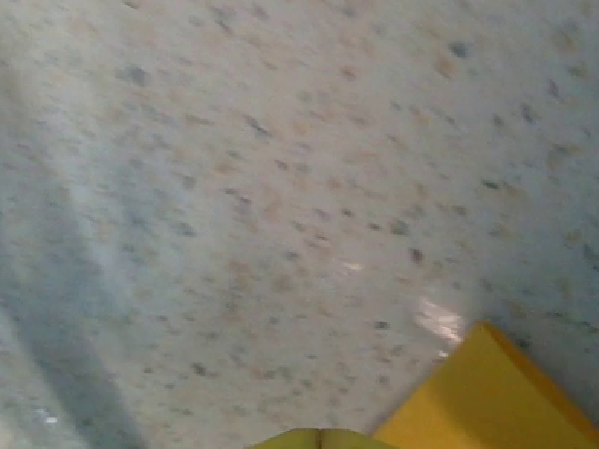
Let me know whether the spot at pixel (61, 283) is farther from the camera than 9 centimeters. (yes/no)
Yes
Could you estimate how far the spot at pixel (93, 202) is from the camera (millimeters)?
168 millimeters
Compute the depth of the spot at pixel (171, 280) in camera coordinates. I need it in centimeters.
15.3 centimeters
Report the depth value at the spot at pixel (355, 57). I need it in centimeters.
10.6 centimeters
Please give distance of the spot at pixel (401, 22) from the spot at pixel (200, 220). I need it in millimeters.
66 millimeters
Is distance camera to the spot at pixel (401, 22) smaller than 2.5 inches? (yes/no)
No
